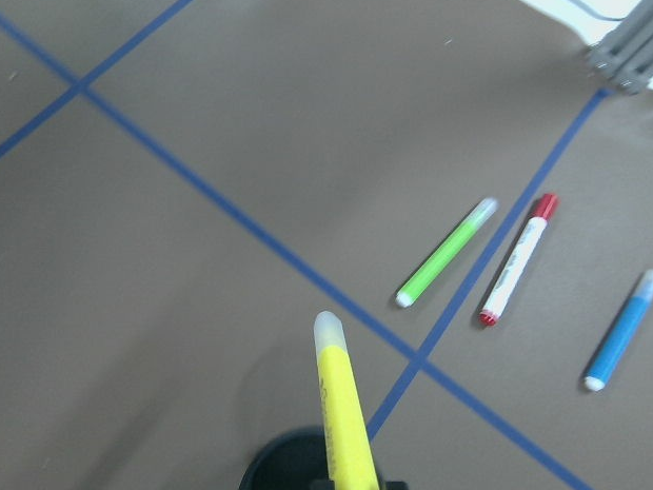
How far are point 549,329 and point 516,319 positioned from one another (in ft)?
0.10

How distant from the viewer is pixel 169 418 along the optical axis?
0.38 metres

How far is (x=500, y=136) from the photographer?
498mm

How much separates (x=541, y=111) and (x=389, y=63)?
168mm

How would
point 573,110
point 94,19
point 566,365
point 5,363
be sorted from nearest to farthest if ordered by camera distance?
1. point 5,363
2. point 566,365
3. point 94,19
4. point 573,110

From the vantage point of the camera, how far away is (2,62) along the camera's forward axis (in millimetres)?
460

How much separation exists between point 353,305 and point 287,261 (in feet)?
0.23

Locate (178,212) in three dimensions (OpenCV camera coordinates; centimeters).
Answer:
(-13.1, -2.9, 43.3)

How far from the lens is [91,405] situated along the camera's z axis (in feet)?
1.23

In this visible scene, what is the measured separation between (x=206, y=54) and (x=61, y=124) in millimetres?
153

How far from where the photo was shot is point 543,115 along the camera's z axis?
512mm

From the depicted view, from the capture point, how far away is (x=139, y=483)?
361 mm

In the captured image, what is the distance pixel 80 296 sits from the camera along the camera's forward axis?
0.40 m

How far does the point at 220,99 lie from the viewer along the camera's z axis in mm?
474

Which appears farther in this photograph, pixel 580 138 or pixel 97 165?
pixel 580 138

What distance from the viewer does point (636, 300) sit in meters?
0.45

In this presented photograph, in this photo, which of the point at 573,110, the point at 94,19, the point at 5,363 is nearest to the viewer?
the point at 5,363

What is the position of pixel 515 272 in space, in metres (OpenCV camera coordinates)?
(0.169, 0.025, 0.438)

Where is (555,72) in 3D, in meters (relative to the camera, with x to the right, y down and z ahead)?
(0.248, -0.187, 0.531)

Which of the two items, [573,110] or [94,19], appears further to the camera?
[573,110]

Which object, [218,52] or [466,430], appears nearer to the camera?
[466,430]

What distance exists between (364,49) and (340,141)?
0.379ft

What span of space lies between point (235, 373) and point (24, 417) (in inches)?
6.26
